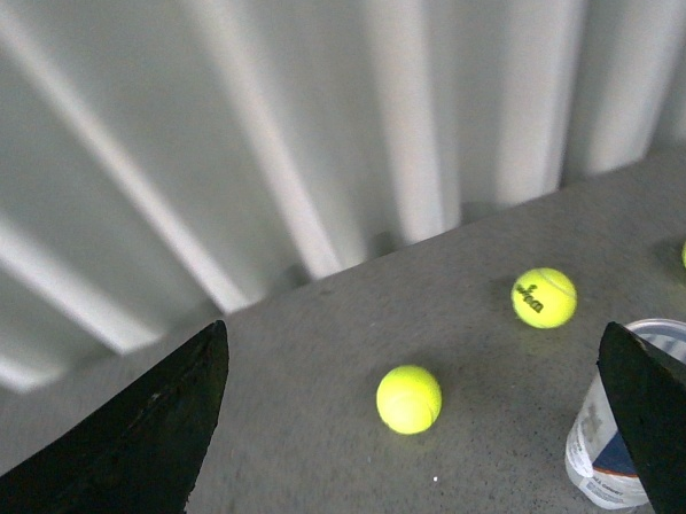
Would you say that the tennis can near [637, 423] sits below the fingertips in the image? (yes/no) Yes.
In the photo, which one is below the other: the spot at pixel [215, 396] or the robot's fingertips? The spot at pixel [215, 396].
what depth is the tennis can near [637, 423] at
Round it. 3 in.
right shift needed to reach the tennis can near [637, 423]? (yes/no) Yes.
